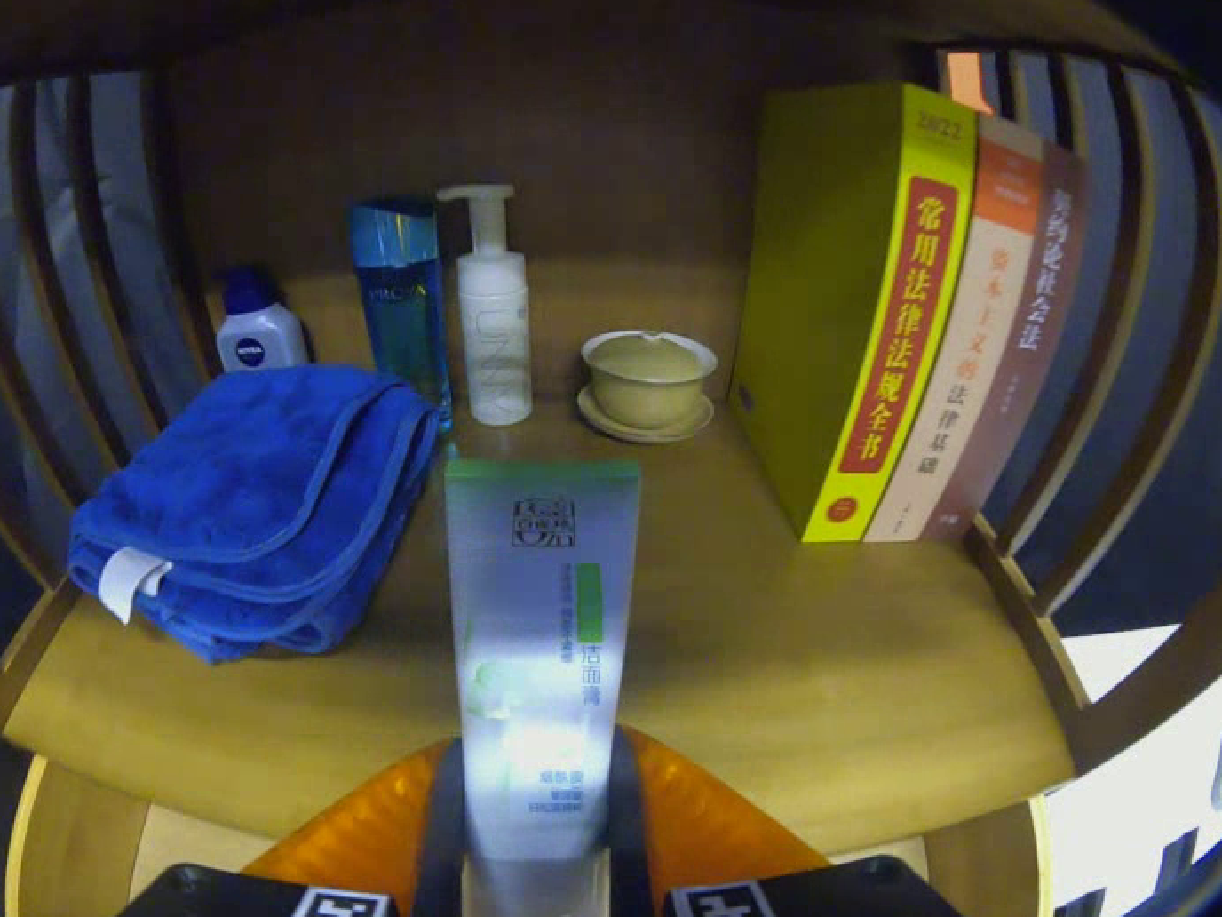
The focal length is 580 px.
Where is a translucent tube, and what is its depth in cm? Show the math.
Pixel: (539, 654)
Edge pixels: (459, 701), (617, 705)
Span in the image = √((617 − 459)² + (705 − 701)²) = 158 px
Physical span ≈ 3.3 cm
Depth = focal length × physical span ÷ span in the image = 580 × 3.3 ÷ 158 = 12.1 cm
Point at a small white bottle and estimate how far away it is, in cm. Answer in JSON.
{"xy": [258, 329], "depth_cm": 36.2}
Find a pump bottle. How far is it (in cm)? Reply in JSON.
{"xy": [491, 306], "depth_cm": 34.3}
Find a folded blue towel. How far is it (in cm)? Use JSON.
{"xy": [258, 500], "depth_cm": 23.8}
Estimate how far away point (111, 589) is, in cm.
22.1
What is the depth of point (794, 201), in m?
0.256
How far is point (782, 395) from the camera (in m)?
0.316
